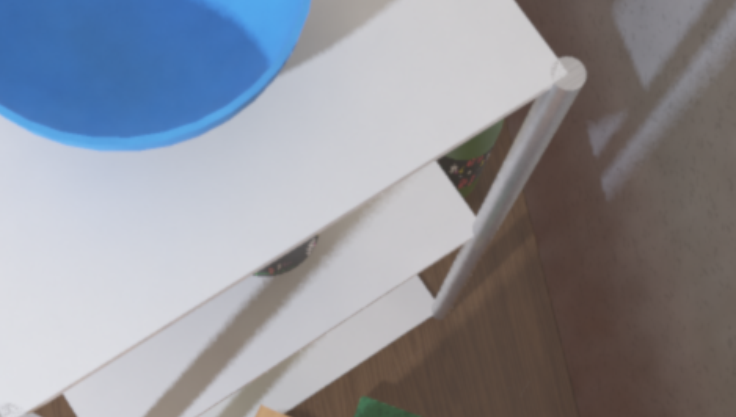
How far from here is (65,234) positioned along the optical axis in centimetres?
47.8

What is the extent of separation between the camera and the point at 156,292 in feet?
1.55

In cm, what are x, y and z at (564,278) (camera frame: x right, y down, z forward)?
(23.9, 8.5, 139.9)

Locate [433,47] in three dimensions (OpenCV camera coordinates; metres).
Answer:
(0.029, -0.071, 0.511)

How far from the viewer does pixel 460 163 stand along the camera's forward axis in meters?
0.93

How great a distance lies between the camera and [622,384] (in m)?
1.24

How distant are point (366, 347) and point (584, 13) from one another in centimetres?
41.6

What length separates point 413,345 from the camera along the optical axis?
3.245 feet

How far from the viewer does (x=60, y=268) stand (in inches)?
18.65

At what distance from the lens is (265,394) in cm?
96.4

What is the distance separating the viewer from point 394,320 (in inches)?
38.90

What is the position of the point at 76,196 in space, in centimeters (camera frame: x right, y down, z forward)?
(-11.9, -0.5, 48.3)

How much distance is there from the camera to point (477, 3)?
518mm
